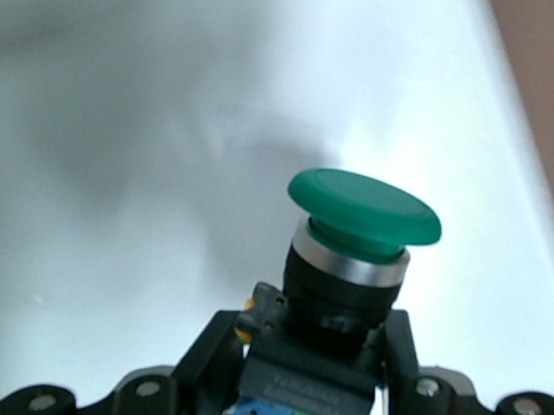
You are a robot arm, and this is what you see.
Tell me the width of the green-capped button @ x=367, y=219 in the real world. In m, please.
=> ~0.039m
